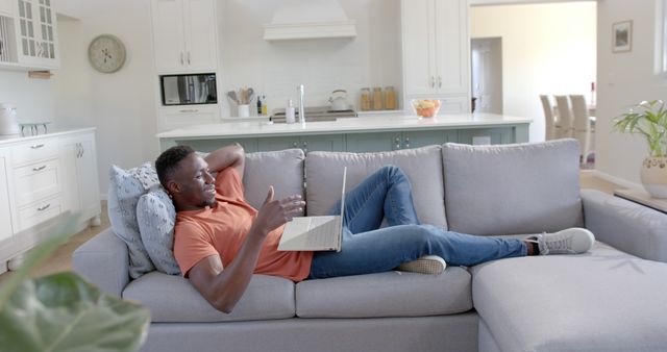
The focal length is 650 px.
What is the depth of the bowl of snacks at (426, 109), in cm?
500.2
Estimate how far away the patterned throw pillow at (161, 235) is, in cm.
235.2
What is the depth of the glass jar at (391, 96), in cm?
718.4
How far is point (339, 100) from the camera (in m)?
7.125
